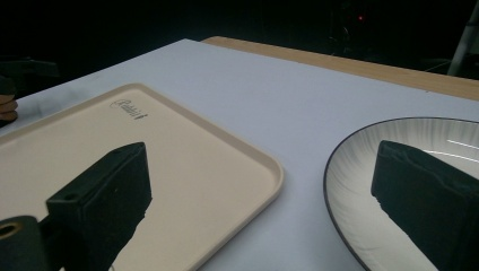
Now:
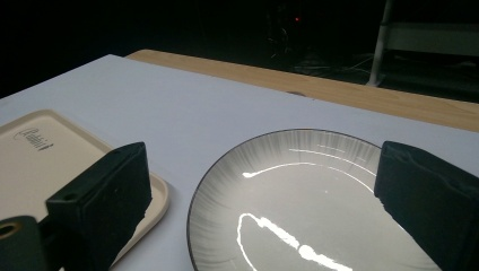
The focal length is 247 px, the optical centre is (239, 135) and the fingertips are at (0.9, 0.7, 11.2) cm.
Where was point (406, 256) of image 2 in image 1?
out of view
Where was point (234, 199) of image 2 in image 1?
[360, 185]
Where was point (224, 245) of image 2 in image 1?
[360, 232]
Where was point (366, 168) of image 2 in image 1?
out of view
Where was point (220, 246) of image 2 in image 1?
[359, 233]
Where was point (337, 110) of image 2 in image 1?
[462, 103]
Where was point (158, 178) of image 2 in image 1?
[274, 159]
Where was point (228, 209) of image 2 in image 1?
[356, 194]
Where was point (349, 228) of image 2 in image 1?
out of view
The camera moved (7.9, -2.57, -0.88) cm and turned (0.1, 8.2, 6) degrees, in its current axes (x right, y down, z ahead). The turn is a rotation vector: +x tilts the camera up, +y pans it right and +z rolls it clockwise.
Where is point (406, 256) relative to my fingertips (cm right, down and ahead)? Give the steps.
Match in image 1: out of view, so can't triangulate
Depth by eye ≈ 17.5 cm
Right of the camera ≈ 12.0 cm
Down from the camera ≈ 8.7 cm
Offset = (right, down, depth) - fingertips = (12.0, 8.7, 17.5) - (0.9, 0.7, 11.2) = (11.1, 8.0, 6.3) cm
Between the fingers? no
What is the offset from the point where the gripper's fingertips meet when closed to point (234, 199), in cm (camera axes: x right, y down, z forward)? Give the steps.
Match in image 1: (360, 185)
Lens distortion: small
Corrected for the turn = (360, 185) rotated by (-0.1, -8.2, -6) degrees = (323, 172)
Disparity in x = 323 - 234 = 89 px
Pixels from centre = 323 - 239 = 84 px
Depth = (focal length * move right - pixels from centre * move ahead) / disparity = (247 * 7.9 - 84 * (-0.88)) / 89 = (1951.3 - (-73.92)) / 89 = 2025.22 / 89 = 22.8 cm
Right of the camera = (x - centre x) * depth / focal length = (234 - 239) * 22.8 / 247 = -0.5 cm
Down from the camera = (y - centre y) * depth / focal length = (199 - 135) * 22.8 / 247 = 5.9 cm
Offset = (right, down, depth) - fingertips = (-0.5, 5.9, 22.8) - (0.9, 0.7, 11.2) = (-1.4, 5.2, 11.6) cm
Between the fingers? no
